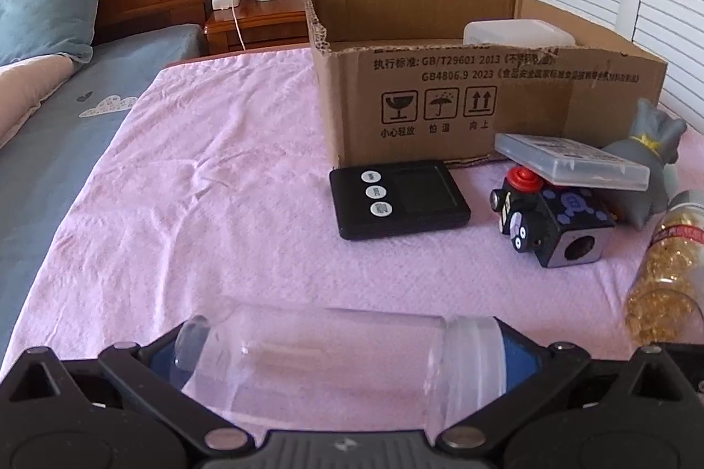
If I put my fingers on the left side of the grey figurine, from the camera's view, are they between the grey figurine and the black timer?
yes
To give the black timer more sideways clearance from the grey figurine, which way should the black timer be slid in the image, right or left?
left
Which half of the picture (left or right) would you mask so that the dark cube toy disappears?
right
